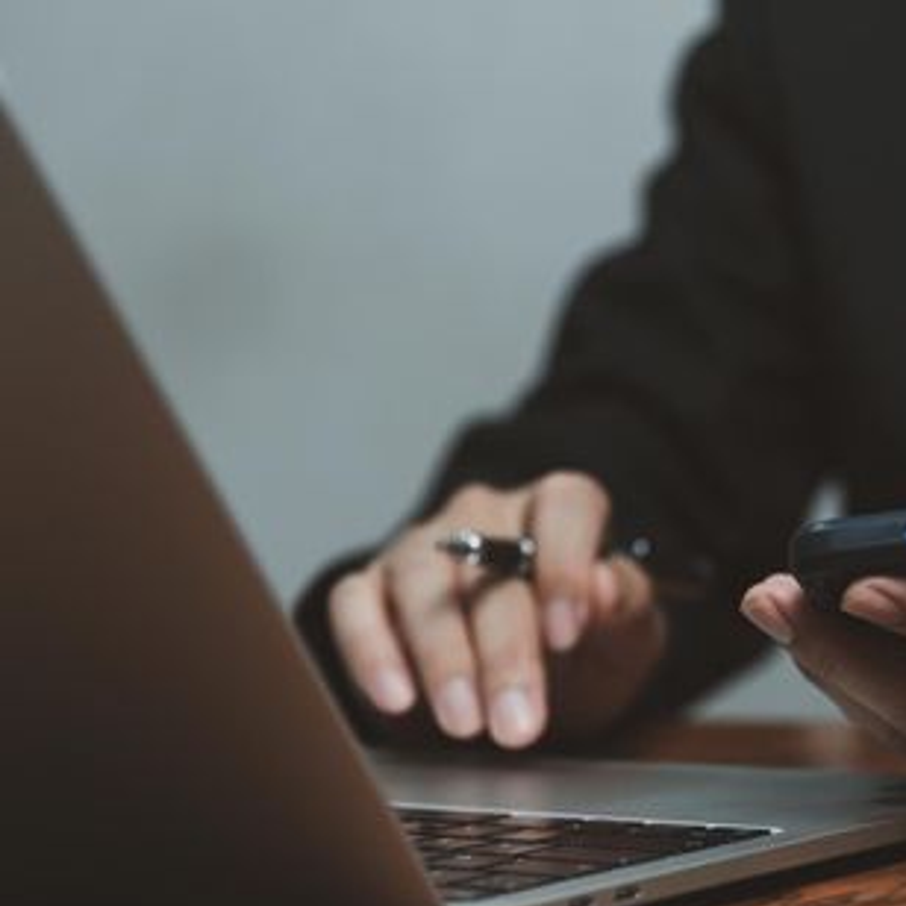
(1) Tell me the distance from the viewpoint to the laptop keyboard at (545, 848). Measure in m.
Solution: Approx. 0.708 m.
